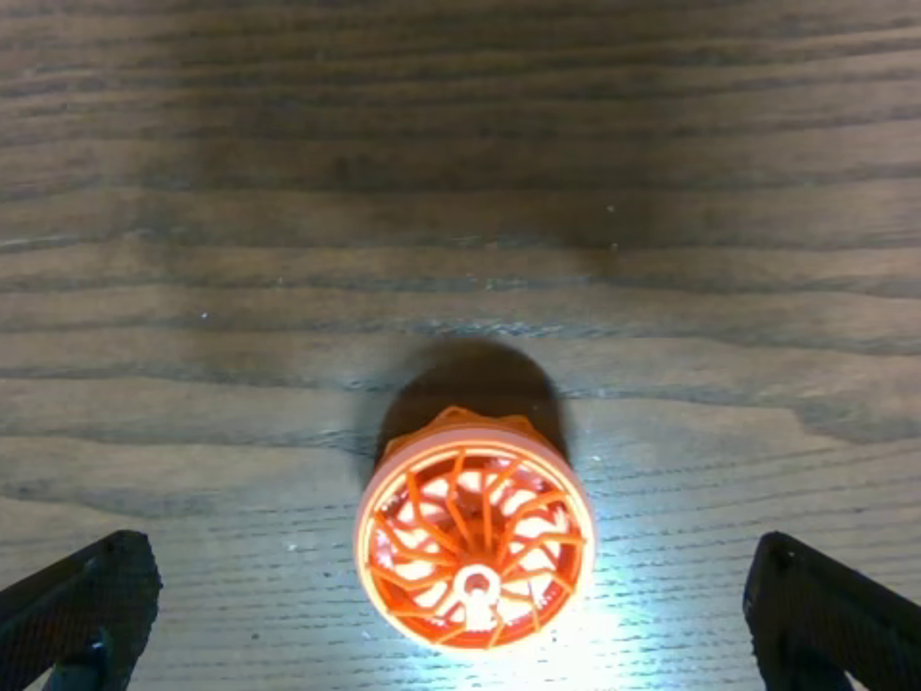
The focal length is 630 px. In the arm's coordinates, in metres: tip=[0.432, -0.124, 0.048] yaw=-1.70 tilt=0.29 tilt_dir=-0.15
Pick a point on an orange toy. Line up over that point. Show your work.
Orange toy: at (476, 536)
Where the gripper would land: (435, 486)
Gap right in the picture ≈ 0.008 m
Gap up in the picture ≈ -0.010 m
Picture right, in the arm's axes = (cos(yaw), sin(yaw)) = (cos(-1.70), sin(-1.70)) = (-0.129, -0.992)
Picture up, in the arm's axes = (-sin(yaw), cos(yaw)) = (0.992, -0.129)
Move = gap right * picture right + gap up * picture up = 0.008 * (-0.129, -0.992) + (-0.010) * (0.992, -0.129) = (-0.011, -0.007) m
New position = tip + move = (0.432, -0.124) + (-0.011, -0.007) = (0.421, -0.131) m
Length of the move = sqrt((-0.011)^2 + (-0.007)^2) = 0.013 m
Lined up before the move (within 0.02 m)? 0.013 < 0.02, so yes
